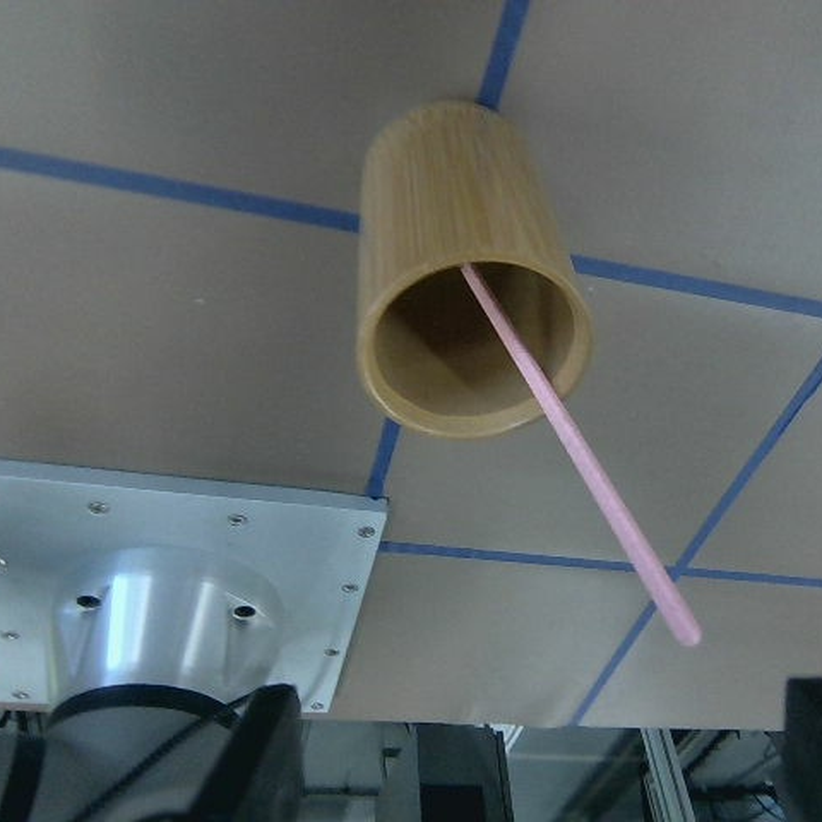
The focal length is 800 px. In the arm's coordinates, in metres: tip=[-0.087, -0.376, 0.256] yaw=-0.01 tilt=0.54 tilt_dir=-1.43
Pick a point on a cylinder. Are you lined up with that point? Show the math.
Cylinder: at (452, 197)
Spot straight below the gripper: (460, 275)
Error right in the image ≈ -0.001 m
Error up in the image ≈ 0.037 m
Image right, in the arm's axes = (cos(yaw), sin(yaw)) = (cos(-0.01), sin(-0.01)) = (1.000, -0.010)
Image up, in the arm's axes = (-sin(yaw), cos(yaw)) = (0.010, 1.000)
Move = error right × image right + error up × image up = -0.001 × (1.000, -0.010) + 0.037 × (0.010, 1.000) = (-0.001, 0.037) m
New position = tip + move = (-0.087, -0.376) + (-0.001, 0.037) = (-0.088, -0.339) m
Length of the move = √((-0.001)² + 0.037²) = 0.037 m
Lined up (within 0.02 m)? 0.037 ≥ 0.02, so no
